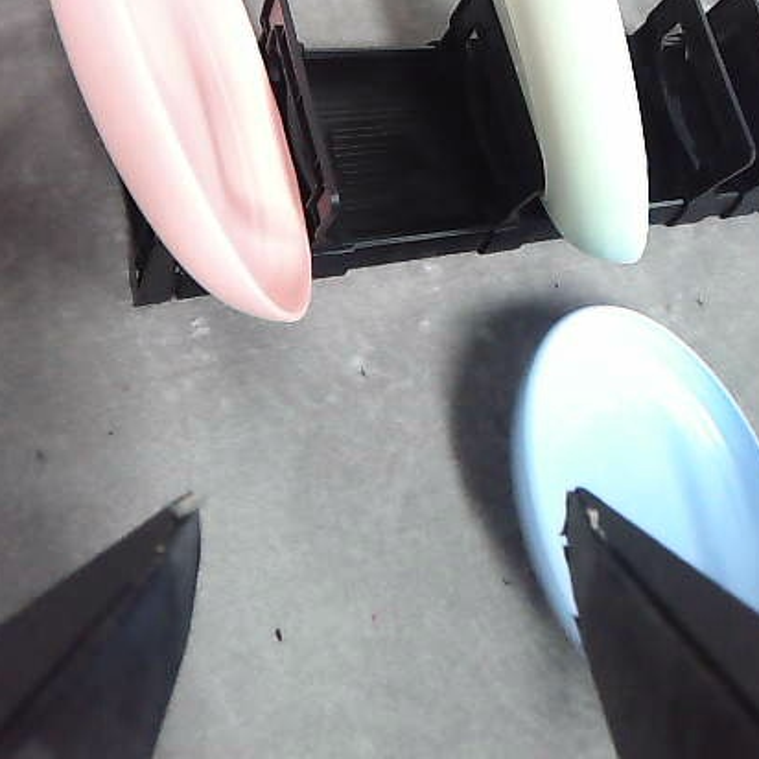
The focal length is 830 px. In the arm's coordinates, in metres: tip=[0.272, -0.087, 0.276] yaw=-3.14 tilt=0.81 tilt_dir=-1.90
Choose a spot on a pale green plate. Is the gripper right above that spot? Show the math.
Pale green plate: at (566, 58)
Where the gripper would land: (193, 618)
Error right in the image: about 0.093 m
Error up in the image: about 0.175 m
Image right, in the arm's axes = (cos(yaw), sin(yaw)) = (cos(-3.14), sin(-3.14)) = (-1.000, -0.002)
Image up, in the arm's axes = (-sin(yaw), cos(yaw)) = (0.002, -1.000)
Move = error right * image right + error up * image up = 0.093 * (-1.000, -0.002) + 0.175 * (0.002, -1.000) = (-0.093, -0.175) m
New position = tip + move = (0.272, -0.087) + (-0.093, -0.175) = (0.179, -0.262) m
Distance to move = sqrt((-0.093)^2 + (-0.175)^2) = 0.198 m
Lined up (within 0.02 m)? 0.198 >= 0.02, so no
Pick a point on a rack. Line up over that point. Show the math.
Rack: at (391, 153)
Where the gripper would land: (193, 618)
Error right in the image: about 0.080 m
Error up in the image: about 0.229 m
Image right, in the arm's axes = (cos(yaw), sin(yaw)) = (cos(-3.14), sin(-3.14)) = (-1.000, -0.002)
Image up, in the arm's axes = (-sin(yaw), cos(yaw)) = (0.002, -1.000)
Move = error right * image right + error up * image up = 0.080 * (-1.000, -0.002) + 0.229 * (0.002, -1.000) = (-0.080, -0.229) m
New position = tip + move = (0.272, -0.087) + (-0.080, -0.229) = (0.192, -0.316) m
Distance to move = sqrt((-0.080)^2 + (-0.229)^2) = 0.243 m
Already lined up (within 0.02 m)? 0.243 >= 0.02, so no
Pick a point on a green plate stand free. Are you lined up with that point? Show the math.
Green plate stand free: at (741, 80)
Where the gripper would land: (193, 618)
Error right in the image: about 0.271 m
Error up in the image: about 0.286 m
Image right, in the arm's axes = (cos(yaw), sin(yaw)) = (cos(-3.14), sin(-3.14)) = (-1.000, -0.002)
Image up, in the arm's axes = (-sin(yaw), cos(yaw)) = (0.002, -1.000)
Move = error right * image right + error up * image up = 0.271 * (-1.000, -0.002) + 0.286 * (0.002, -1.000) = (-0.270, -0.287) m
New position = tip + move = (0.272, -0.087) + (-0.270, -0.287) = (0.002, -0.374) m
Distance to move = sqrt((-0.270)^2 + (-0.287)^2) = 0.394 m
Lined up (within 0.02 m)? 0.394 >= 0.02, so no
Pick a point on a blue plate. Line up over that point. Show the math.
Blue plate: at (640, 448)
Where the gripper would land: (193, 618)
Error right in the image: about 0.225 m
Error up in the image: about 0.088 m
Image right, in the arm's axes = (cos(yaw), sin(yaw)) = (cos(-3.14), sin(-3.14)) = (-1.000, -0.002)
Image up, in the arm's axes = (-sin(yaw), cos(yaw)) = (0.002, -1.000)
Move = error right * image right + error up * image up = 0.225 * (-1.000, -0.002) + 0.088 * (0.002, -1.000) = (-0.225, -0.088) m
New position = tip + move = (0.272, -0.087) + (-0.225, -0.088) = (0.047, -0.175) m
Distance to move = sqrt((-0.225)^2 + (-0.088)^2) = 0.242 m
Already lined up (within 0.02 m)? 0.242 >= 0.02, so no
